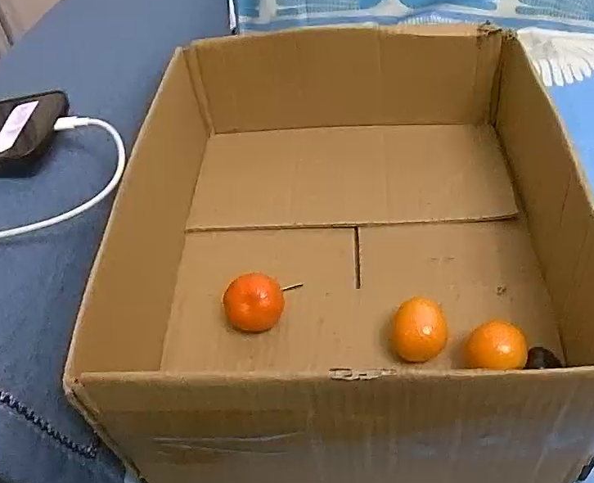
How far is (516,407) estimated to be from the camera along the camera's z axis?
0.261 m

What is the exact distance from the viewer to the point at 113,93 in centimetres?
44.6

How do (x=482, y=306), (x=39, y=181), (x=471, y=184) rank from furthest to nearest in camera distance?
1. (x=471, y=184)
2. (x=482, y=306)
3. (x=39, y=181)

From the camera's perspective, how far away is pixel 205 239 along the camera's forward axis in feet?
1.548

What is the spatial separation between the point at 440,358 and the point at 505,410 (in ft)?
0.359

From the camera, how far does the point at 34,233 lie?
1.097 feet

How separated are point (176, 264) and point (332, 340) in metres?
0.134

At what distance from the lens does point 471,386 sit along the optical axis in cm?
25.2

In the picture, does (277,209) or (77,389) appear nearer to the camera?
(77,389)

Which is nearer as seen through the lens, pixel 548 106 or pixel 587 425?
pixel 587 425

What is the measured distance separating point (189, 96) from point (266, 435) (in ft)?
1.060

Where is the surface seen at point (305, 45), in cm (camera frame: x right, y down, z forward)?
(0.7, -16.7, 49.9)

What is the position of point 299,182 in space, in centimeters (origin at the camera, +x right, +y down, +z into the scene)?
(0.2, -5.0, 50.6)

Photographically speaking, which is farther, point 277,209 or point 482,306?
point 277,209

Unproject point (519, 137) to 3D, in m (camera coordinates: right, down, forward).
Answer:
(0.173, -0.088, 0.455)

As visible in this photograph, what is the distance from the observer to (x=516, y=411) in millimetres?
262

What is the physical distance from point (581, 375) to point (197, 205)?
0.340m

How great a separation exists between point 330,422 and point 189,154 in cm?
29.7

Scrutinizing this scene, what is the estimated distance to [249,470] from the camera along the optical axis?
0.318m

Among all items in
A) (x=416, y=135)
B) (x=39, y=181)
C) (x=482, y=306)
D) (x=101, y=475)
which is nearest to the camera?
(x=101, y=475)

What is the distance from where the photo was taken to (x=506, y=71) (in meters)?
0.481

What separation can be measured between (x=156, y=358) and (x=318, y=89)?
0.907 ft

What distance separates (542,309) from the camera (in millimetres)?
386
